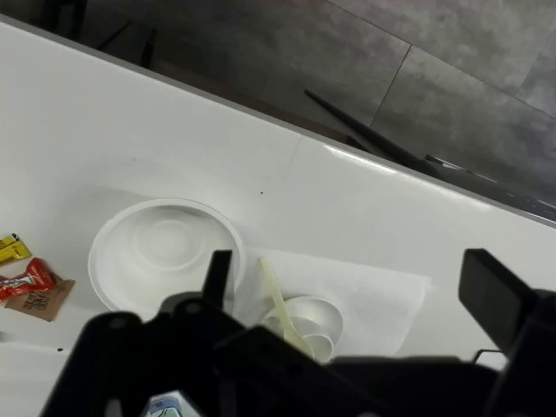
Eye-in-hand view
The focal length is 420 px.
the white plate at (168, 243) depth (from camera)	47.5 centimeters.
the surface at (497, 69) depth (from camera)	140.2 centimeters.
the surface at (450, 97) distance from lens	141.6 centimeters.
